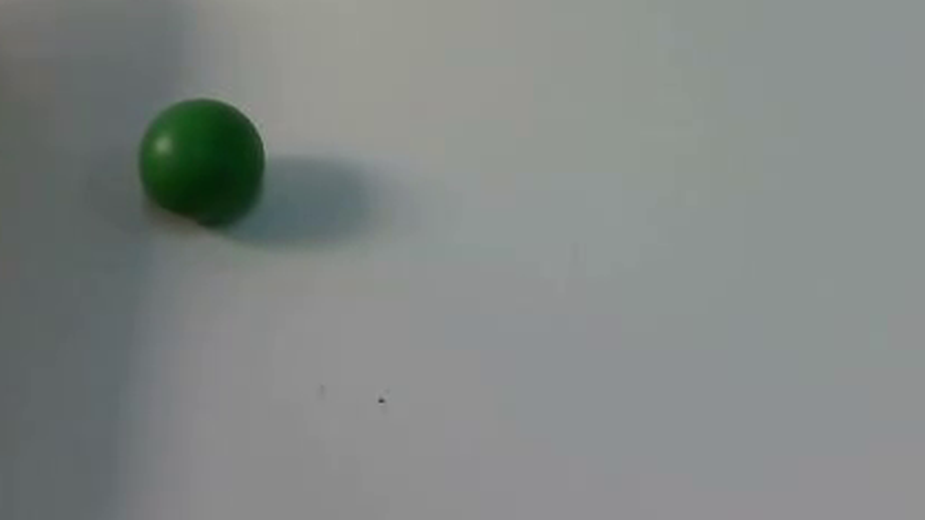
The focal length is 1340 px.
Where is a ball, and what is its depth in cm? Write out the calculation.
Pixel: (202, 162)
Endpoints: (138, 164), (264, 164)
Size in pixels = 264 - 138 = 126 px
Physical size ≈ 4.2 cm
Depth = focal length × physical size / size in pixels = 1340 × 4.2 / 126 = 44.7 cm
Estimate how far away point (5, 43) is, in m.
0.558
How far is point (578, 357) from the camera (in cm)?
45.1
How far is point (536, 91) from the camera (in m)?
0.538
